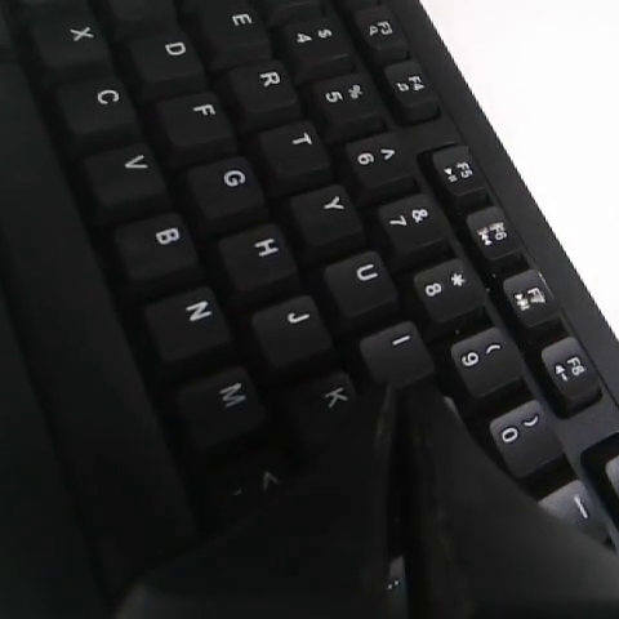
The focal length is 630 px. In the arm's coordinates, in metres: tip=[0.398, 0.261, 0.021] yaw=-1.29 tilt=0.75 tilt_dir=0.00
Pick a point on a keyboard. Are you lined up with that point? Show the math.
Keyboard: pixel (258, 212)
Going straight down, the gripper lands at: (379, 467)
Offset right in the picture: about -0.030 m
Offset up in the picture: about 0.057 m
Picture right, in the arm's axes = (cos(yaw), sin(yaw)) = (cos(-1.29), sin(-1.29)) = (0.277, -0.961)
Picture up, in the arm's axes = (-sin(yaw), cos(yaw)) = (0.961, 0.277)
Move = offset right * picture right + offset up * picture up = -0.030 * (0.277, -0.961) + 0.057 * (0.961, 0.277) = (0.046, 0.045) m
Target = tip + move = (0.398, 0.261) + (0.046, 0.045) = (0.444, 0.306) m
Length of the move = sqrt(0.046^2 + 0.045^2) = 0.064 m
Lined up (within 0.02 m)? 0.064 >= 0.02, so no
